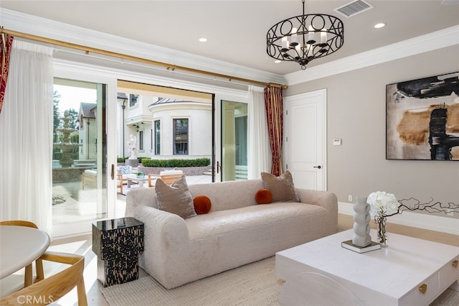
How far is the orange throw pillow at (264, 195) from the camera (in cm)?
381.4
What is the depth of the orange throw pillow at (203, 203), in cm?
319.8
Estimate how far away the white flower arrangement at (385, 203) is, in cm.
222.9
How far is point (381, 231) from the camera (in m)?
2.344
